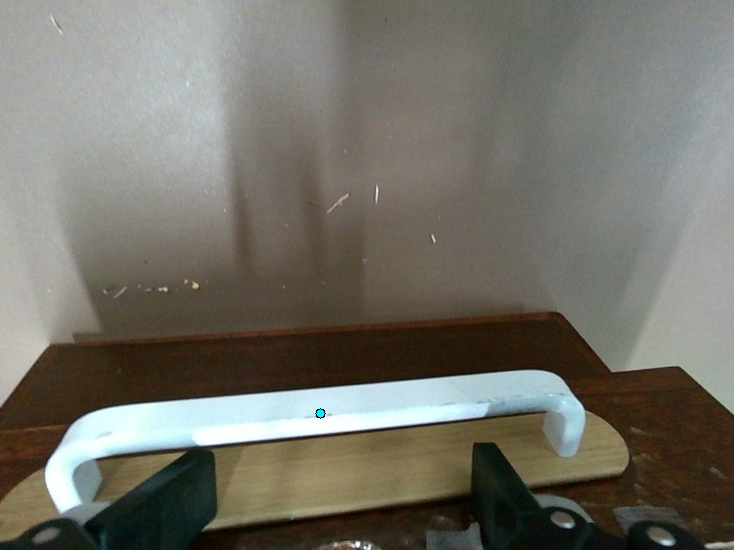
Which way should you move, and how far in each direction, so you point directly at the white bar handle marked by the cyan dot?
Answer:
Left by 0.6 centimeters, up by 2.2 centimeters.
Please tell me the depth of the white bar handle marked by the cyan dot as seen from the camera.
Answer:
14.1 centimeters.
